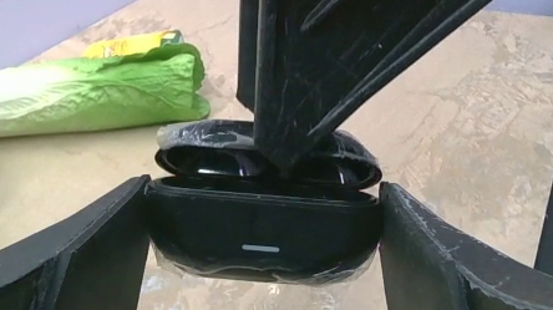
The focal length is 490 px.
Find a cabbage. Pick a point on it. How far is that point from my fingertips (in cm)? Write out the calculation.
Where the fingertips would meet: at (265, 198), depth ≈ 14.8 cm
Cabbage: at (74, 96), depth ≈ 48.8 cm
Ahead = object depth - fingertip depth = 48.8 - 14.8 = 34.0 cm
Right of the fingertips ≈ -21.2 cm
Down from the fingertips ≈ -4.7 cm
Distance = √(ahead² + right² + down²) = √(34.0² + (-21.2)² + (-4.7)²) = 40.3 cm
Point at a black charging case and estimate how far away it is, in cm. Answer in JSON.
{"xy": [260, 245], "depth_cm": 12.8}
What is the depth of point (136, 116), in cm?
50.3
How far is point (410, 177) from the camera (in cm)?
41.2
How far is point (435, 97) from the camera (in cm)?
50.4
